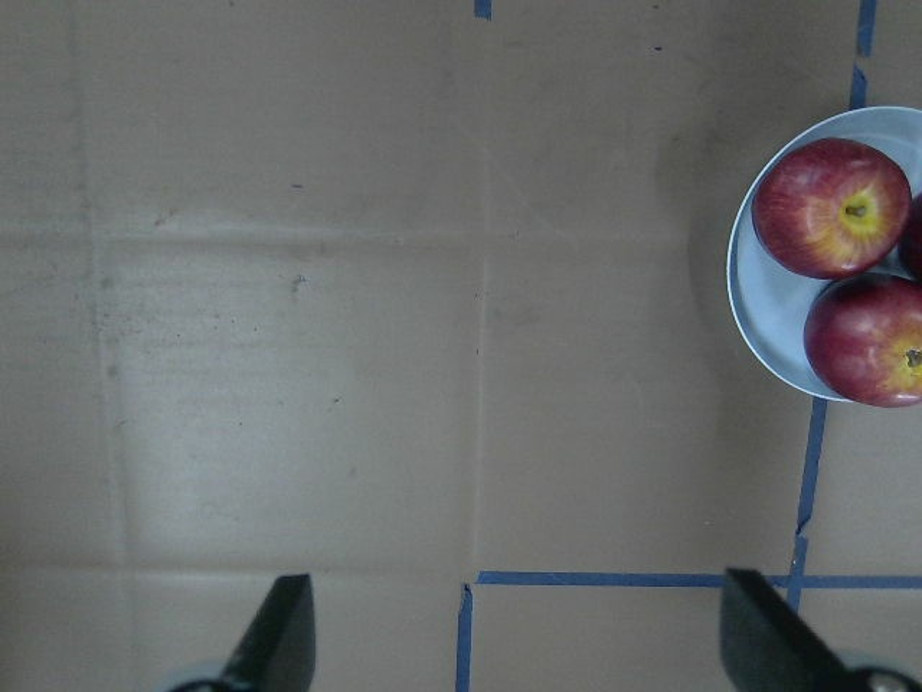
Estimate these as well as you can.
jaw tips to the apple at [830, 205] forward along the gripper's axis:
8 inches
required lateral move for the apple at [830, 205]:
right
